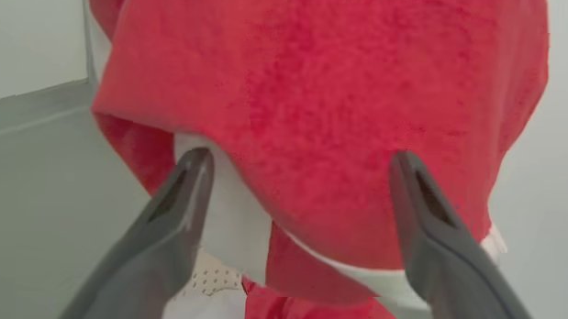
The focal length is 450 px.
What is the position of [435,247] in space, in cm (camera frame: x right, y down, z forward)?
(2.7, 1.6, 8.0)

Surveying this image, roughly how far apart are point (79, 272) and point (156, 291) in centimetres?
66.7

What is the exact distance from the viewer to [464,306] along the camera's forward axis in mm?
70

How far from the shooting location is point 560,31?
47.0 cm

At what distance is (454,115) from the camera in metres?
0.12

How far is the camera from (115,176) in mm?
850

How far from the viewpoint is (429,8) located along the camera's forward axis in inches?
4.63

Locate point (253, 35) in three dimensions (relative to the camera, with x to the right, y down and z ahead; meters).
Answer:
(-0.008, -0.032, 0.113)

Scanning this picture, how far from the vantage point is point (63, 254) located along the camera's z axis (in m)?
0.69

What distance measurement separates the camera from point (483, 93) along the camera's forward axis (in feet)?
0.40

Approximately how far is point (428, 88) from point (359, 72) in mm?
20

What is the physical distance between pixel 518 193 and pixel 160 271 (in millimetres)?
591

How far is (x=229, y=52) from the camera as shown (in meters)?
0.11

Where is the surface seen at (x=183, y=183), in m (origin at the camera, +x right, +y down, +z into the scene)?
(-0.022, 0.005, 0.098)

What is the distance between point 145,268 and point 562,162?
0.57 metres

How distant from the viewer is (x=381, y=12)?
11.9 centimetres

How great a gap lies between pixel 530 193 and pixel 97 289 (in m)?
0.60

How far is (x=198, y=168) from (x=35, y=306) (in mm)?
630

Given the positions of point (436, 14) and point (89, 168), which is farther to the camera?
point (89, 168)
